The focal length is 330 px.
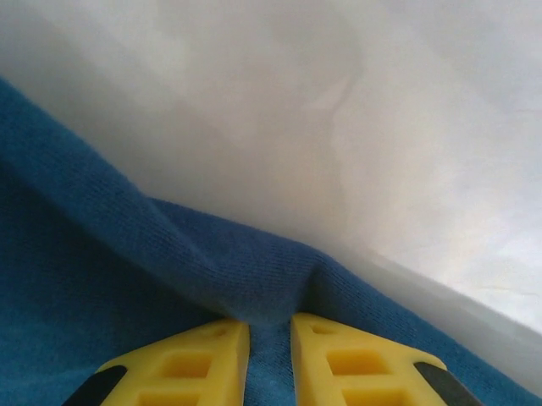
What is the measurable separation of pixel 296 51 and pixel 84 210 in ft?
0.176

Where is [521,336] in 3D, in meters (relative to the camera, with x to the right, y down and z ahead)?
(0.083, 0.043, 0.107)

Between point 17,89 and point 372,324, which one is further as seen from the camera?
point 372,324

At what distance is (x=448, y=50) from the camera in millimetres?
63

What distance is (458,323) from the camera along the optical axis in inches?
4.00

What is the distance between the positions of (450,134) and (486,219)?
0.027 metres

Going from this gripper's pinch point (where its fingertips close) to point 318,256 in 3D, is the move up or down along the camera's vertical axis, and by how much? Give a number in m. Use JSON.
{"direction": "up", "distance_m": 0.022}

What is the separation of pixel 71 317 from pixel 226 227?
0.046 metres

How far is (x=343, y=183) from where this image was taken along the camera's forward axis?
0.248 ft

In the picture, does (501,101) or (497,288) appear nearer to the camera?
(501,101)

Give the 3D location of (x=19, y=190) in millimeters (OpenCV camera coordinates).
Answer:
(-52, -3, 70)

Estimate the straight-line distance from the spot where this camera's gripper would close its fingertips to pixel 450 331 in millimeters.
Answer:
58

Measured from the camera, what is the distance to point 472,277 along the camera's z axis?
0.304 ft

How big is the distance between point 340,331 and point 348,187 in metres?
0.033

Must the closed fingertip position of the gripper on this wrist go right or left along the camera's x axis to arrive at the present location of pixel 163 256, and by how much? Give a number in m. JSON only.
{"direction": "left", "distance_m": 0.023}

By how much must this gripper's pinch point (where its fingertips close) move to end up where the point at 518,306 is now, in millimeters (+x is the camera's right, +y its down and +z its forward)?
(76, -4, 7)

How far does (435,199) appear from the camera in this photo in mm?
79

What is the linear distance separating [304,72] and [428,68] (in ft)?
0.081

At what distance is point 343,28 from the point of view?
2.37 inches

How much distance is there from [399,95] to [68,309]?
91 millimetres

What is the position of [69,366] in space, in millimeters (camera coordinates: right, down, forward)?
(-53, 44, 88)

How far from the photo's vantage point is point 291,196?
7.6 cm

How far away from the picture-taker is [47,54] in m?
0.059

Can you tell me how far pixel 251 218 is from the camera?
7.8 centimetres
